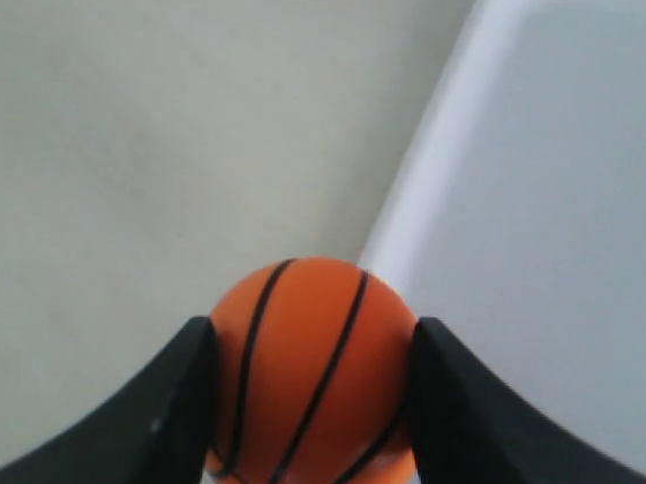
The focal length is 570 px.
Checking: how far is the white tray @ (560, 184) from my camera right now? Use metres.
Maybe 0.209 metres.
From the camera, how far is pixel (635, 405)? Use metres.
0.182 metres or so.
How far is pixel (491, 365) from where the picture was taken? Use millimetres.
Pixel (491, 365) sits about 197 millimetres away.
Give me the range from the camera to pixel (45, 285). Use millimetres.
Depth: 266 millimetres.
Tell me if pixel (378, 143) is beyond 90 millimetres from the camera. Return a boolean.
true
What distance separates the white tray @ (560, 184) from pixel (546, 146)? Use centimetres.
Around 1.6 centimetres, point to point.
